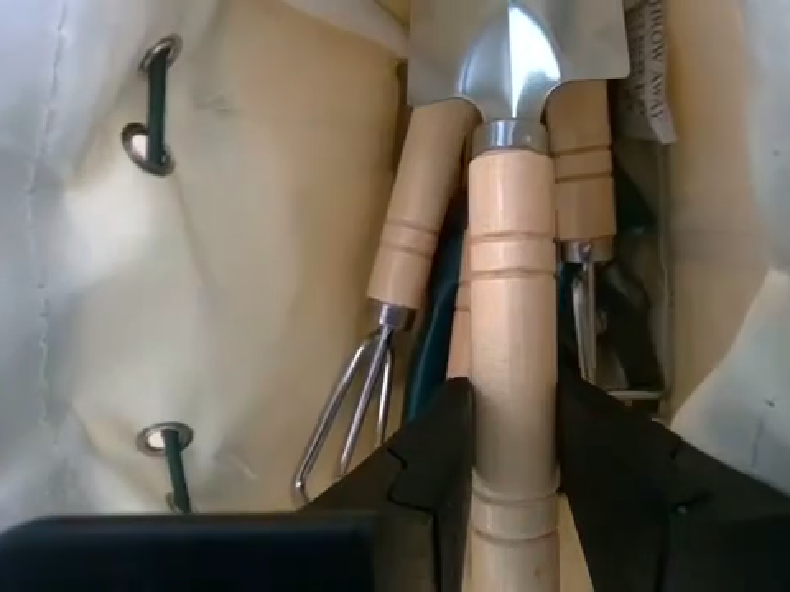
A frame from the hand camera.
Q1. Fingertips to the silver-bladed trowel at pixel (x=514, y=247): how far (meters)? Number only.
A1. 0.031

